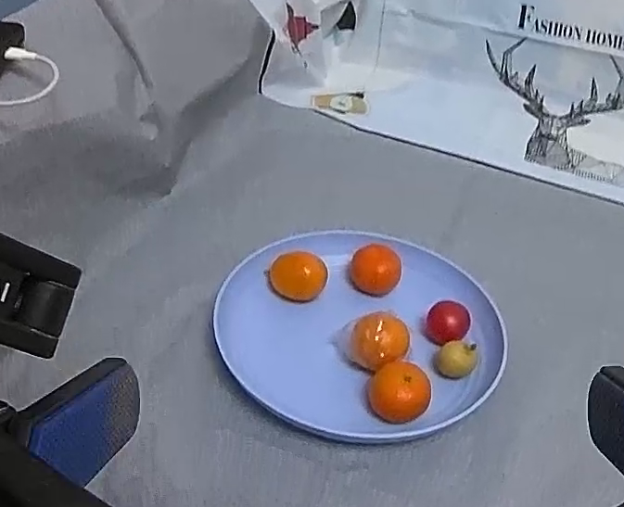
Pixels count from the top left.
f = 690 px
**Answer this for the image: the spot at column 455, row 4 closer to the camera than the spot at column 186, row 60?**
no

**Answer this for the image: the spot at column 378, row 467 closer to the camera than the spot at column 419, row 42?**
yes

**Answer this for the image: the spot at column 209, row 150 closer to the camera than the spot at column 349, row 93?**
yes

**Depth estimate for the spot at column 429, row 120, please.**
732 millimeters

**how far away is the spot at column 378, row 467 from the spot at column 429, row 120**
443 millimeters

